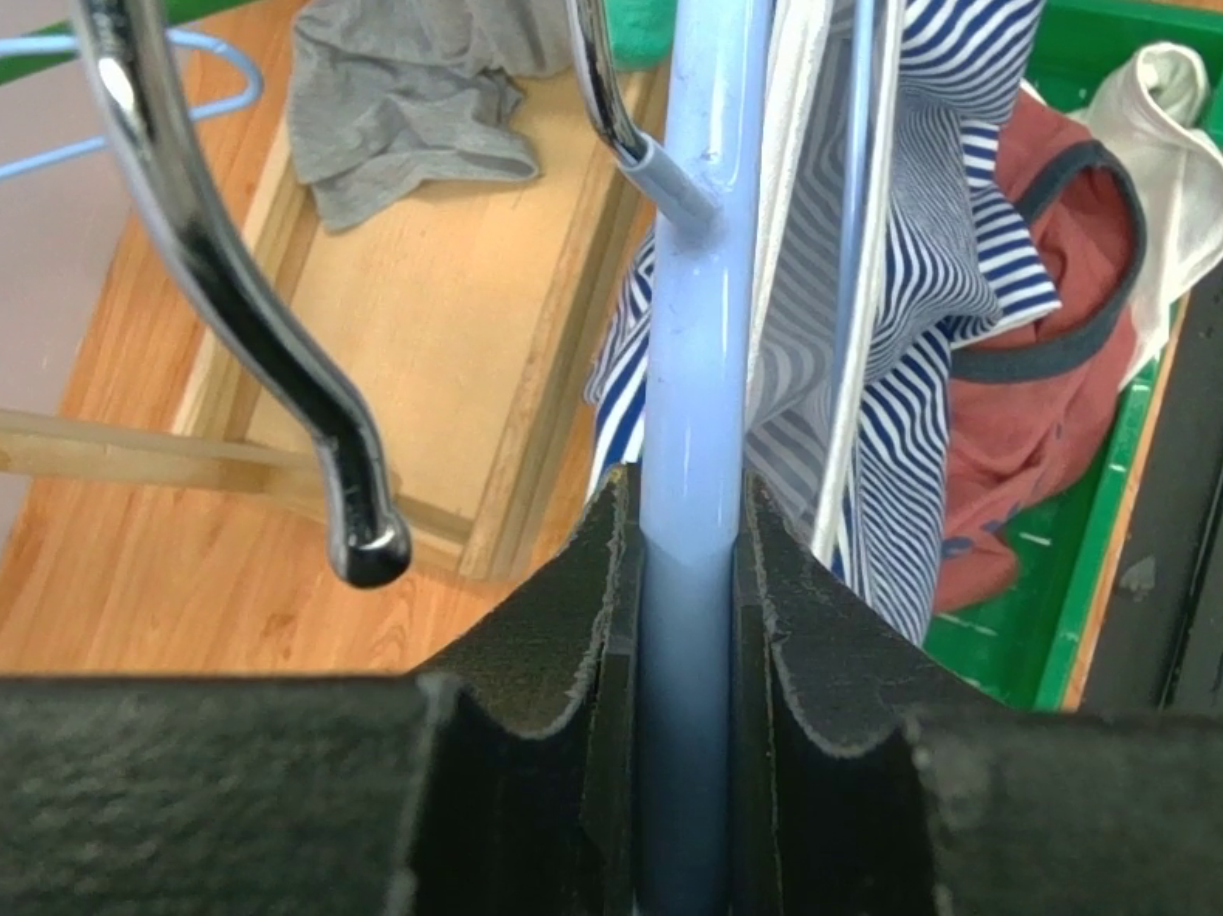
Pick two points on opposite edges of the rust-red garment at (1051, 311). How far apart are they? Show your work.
True size ≈ 22.1 cm
Edge pixels: (992, 596), (1089, 135)
Apparent size = sqrt((1089 - 992)^2 + (596 - 135)^2) = 471 px
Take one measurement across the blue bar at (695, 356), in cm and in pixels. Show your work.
True size ≈ 1.1 cm
Edge pixels: (649, 354), (745, 360)
Apparent size = sqrt((745 - 649)^2 + (360 - 354)^2) = 96 px
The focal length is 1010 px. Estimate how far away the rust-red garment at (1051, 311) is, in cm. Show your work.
Distance from the camera = focal length * true size / apparent size = 1010 * 22.1 / 471 = 47.4 cm
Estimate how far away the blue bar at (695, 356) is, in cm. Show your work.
Distance from the camera = focal length * true size / apparent size = 1010 * 1.1 / 96 = 11.6 cm
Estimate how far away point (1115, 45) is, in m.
0.520
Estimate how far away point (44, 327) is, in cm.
70.1
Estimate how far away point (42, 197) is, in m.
0.674
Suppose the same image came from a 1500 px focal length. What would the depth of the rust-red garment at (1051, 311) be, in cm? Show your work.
Distance from the camera = focal length * true size / apparent size = 1500 * 22.1 / 471 = 70.4 cm
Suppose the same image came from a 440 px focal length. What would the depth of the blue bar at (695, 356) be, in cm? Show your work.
Distance from the camera = focal length * true size / apparent size = 440 * 1.1 / 96 = 5.0 cm
